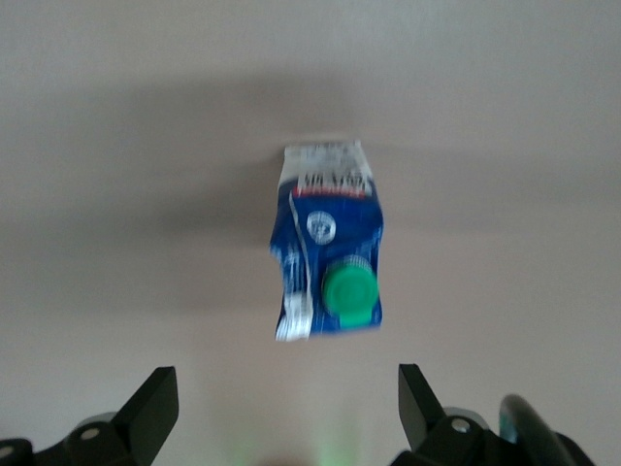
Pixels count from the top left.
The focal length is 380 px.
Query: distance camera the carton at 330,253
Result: 20.8 cm
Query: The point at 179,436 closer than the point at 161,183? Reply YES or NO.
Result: NO
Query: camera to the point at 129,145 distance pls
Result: 37.3 cm
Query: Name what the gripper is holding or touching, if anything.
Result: Nothing; its fingers are open and empty.
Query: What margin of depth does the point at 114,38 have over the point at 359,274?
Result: 12.2 cm
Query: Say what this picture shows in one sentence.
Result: The picture shows a blue and white carton with a green cap on a plain light surface, seen from above a black two-fingered gripper.
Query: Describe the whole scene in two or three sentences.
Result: A blue and white carton with a green cap lies on a plain, pale surface, with soft shadows around it. Two black gripper fingers reach in from the bottom corners of the photo. Nothing else is lying on the surface in view.
